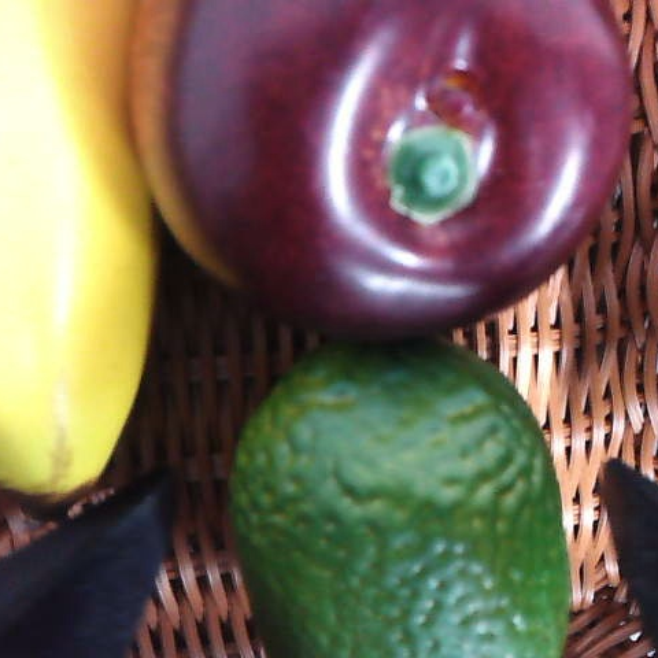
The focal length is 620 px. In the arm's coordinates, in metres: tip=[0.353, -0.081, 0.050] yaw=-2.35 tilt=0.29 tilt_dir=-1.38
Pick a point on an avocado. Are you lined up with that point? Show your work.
Avocado: at (403, 507)
Going straight down, the gripper lands at: (396, 478)
Offset right in the image ≈ -0.006 m
Offset up in the image ≈ 0.009 m (measured in the arm's xy plane; from this camera angle, the point appears below the landing spot)
Image right, in the arm's axes = (cos(yaw), sin(yaw)) = (cos(-2.35), sin(-2.35)) = (-0.703, -0.711)
Image up, in the arm's axes = (-sin(yaw), cos(yaw)) = (0.711, -0.703)
Move = offset right × image right + offset up × image up = -0.006 × (-0.703, -0.711) + 0.009 × (0.711, -0.703) = (0.011, -0.002) m
New position = tip + move = (0.353, -0.081) + (0.011, -0.002) = (0.364, -0.083) m
Length of the move = √(0.011² + (-0.002)²) = 0.011 m
Lined up (within 0.02 m)? 0.011 < 0.02, so yes
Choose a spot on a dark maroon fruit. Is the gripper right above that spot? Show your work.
Dark maroon fruit: at (395, 152)
Going straight down, the gripper lands at: (396, 478)
Offset right in the image ≈ -0.007 m
Offset up in the image ≈ 0.057 m
Image right, in the arm's axes = (cos(yaw), sin(yaw)) = (cos(-2.35), sin(-2.35)) = (-0.703, -0.711)
Image up, in the arm's axes = (-sin(yaw), cos(yaw)) = (0.711, -0.703)
Move = offset right × image right + offset up × image up = -0.007 × (-0.703, -0.711) + 0.057 × (0.711, -0.703) = (0.045, -0.035) m
New position = tip + move = (0.353, -0.081) + (0.045, -0.035) = (0.398, -0.116) m
Length of the move = √(0.045² + (-0.035)²) = 0.057 m
Lined up (within 0.02 m)? 0.057 ≥ 0.02, so no
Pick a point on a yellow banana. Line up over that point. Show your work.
Yellow banana: at (40, 233)
Going straight down, the gripper lands at: (396, 478)
Offset right in the image ≈ -0.055 m
Offset up in the image ≈ 0.047 m
Image right, in the arm's axes = (cos(yaw), sin(yaw)) = (cos(-2.35), sin(-2.35)) = (-0.703, -0.711)
Image up, in the arm's axes = (-sin(yaw), cos(yaw)) = (0.711, -0.703)
Move = offset right × image right + offset up × image up = -0.055 × (-0.703, -0.711) + 0.047 × (0.711, -0.703) = (0.072, 0.006) m
New position = tip + move = (0.353, -0.081) + (0.072, 0.006) = (0.425, -0.075) m
Length of the move = √(0.072² + 0.006²) = 0.072 m
Lined up already (within 0.02 m)? 0.072 ≥ 0.02, so no
